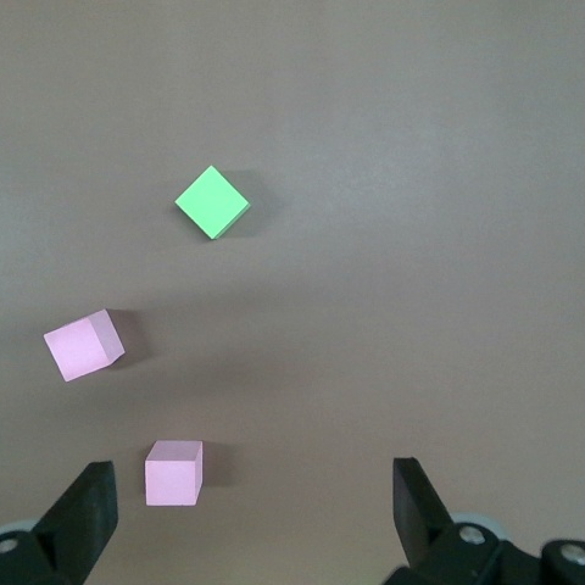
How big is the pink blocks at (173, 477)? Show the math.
Real size ≈ 8.1 cm
Edges: (173, 440), (173, 506)
Size in pixels = 506 - 440 = 66 px
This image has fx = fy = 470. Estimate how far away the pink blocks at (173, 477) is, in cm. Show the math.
Depth = focal length * real size / size in pixels = 470 * 8.1 / 66 = 57.7 cm
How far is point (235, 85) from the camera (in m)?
0.58
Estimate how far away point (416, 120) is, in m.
0.59
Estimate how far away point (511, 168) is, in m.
0.59
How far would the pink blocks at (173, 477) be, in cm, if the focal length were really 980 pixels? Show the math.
Depth = focal length * real size / size in pixels = 980 * 8.1 / 66 = 120.3 cm
